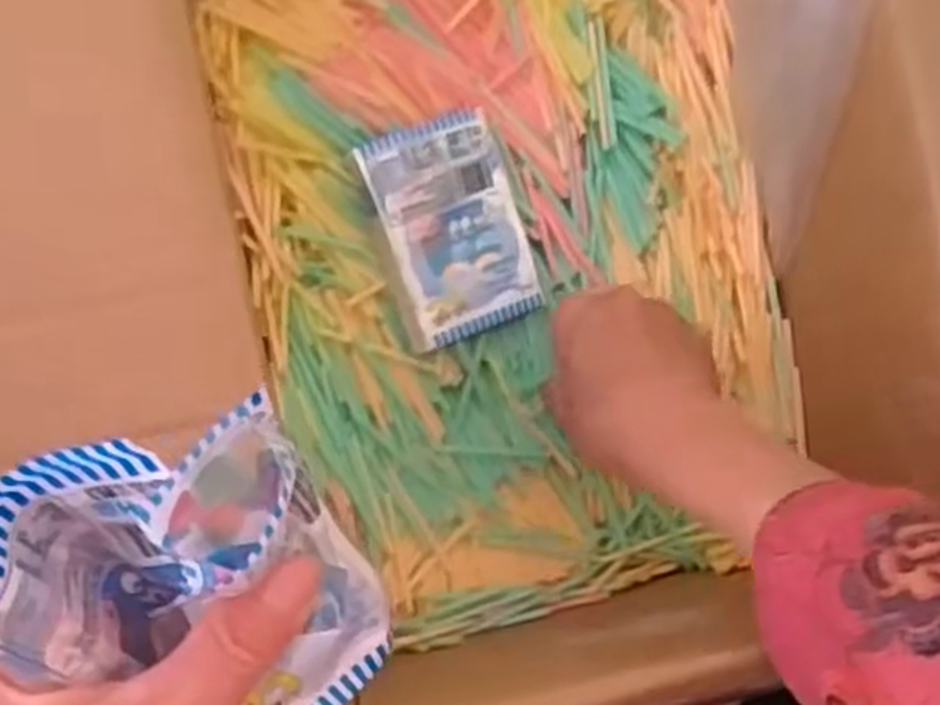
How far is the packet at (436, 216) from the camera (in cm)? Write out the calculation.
Endpoints: (416, 126), (488, 330)
True size: about 10.9 cm
Apparent size = sqrt((488 - 416)^2 + (330 - 126)^2) = 216 px
Focal length: about 1110 px
Depth = focal length * true size / apparent size = 1110 * 10.9 / 216 = 56.0 cm
